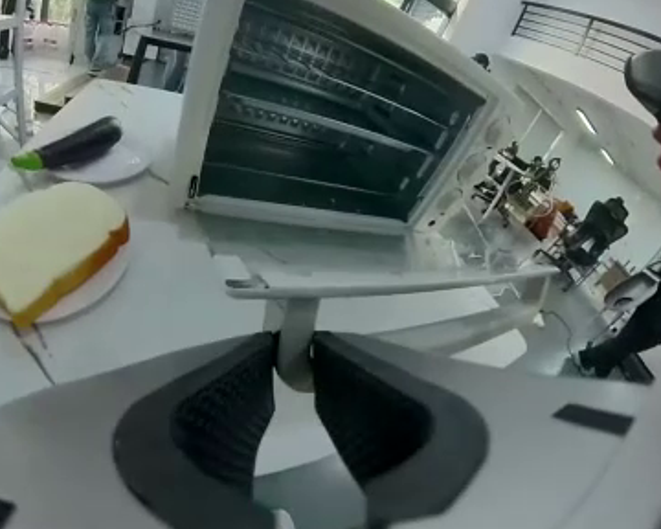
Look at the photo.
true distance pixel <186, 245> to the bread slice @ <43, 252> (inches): 5
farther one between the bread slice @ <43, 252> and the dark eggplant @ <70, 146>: dark eggplant
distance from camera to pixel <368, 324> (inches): 12
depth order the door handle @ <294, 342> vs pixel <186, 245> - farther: pixel <186, 245>
